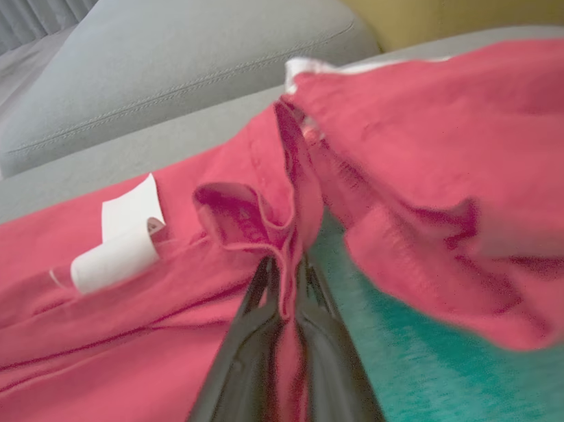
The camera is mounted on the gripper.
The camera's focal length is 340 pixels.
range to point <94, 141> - 16.9 in
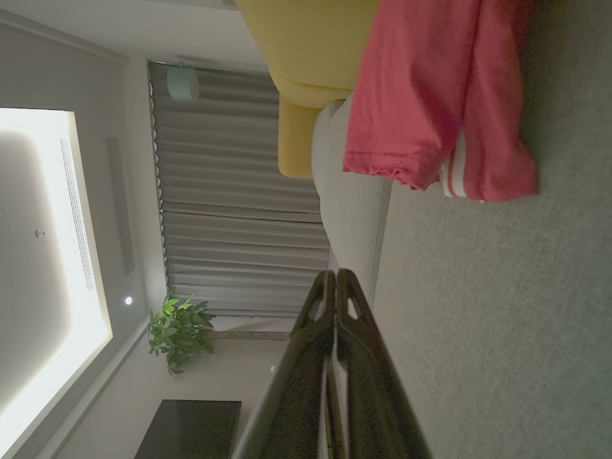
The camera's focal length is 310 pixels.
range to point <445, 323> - 8.0 in
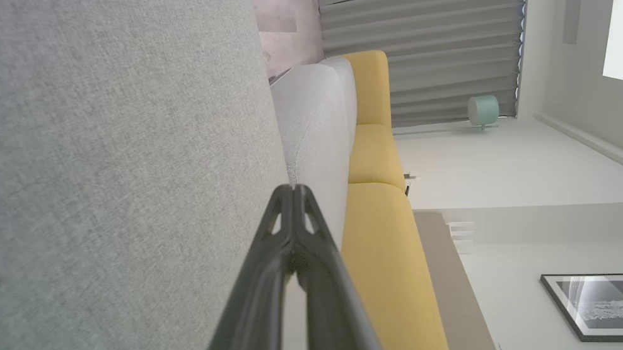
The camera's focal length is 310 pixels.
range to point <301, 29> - 91.0 in
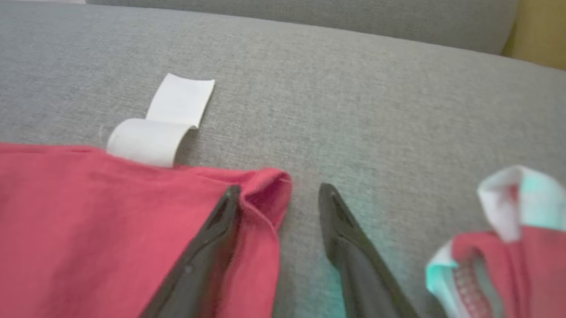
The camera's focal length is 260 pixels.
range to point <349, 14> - 11.1 in
